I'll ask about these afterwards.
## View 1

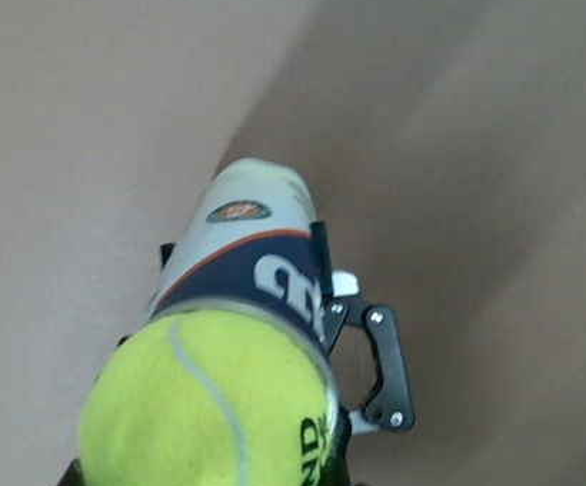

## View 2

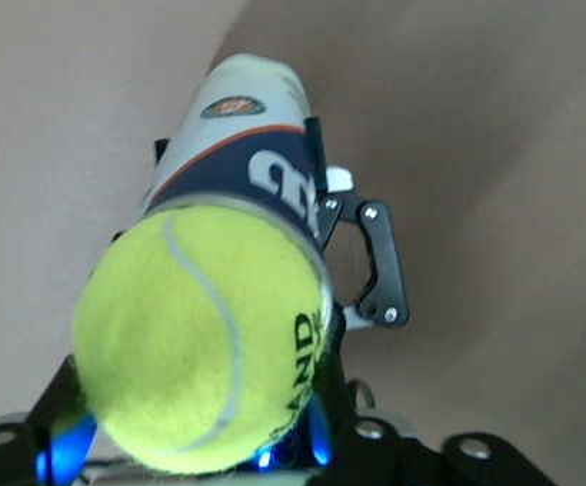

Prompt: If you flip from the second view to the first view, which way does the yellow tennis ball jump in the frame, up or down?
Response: down

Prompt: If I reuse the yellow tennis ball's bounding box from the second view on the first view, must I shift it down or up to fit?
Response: down

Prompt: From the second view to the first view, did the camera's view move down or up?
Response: up

